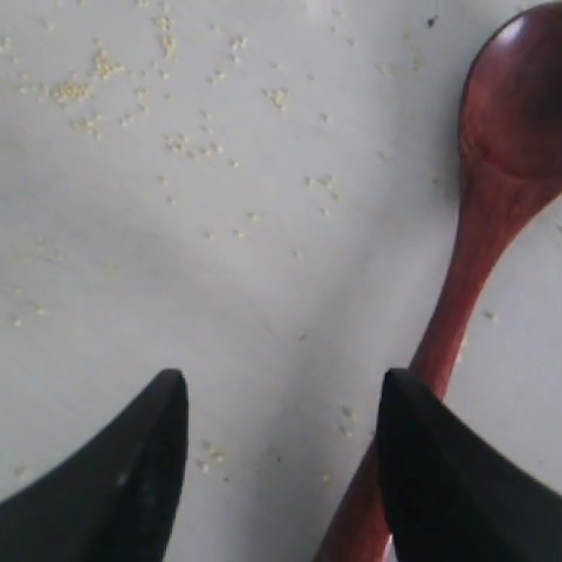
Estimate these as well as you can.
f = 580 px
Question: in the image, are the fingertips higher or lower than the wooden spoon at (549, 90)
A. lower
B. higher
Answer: A.

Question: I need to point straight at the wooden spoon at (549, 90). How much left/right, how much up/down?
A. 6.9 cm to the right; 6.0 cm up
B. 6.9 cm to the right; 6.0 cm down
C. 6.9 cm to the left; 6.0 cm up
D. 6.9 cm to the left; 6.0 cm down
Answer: A.

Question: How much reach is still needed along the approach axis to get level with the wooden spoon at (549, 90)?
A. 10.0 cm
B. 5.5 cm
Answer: B.

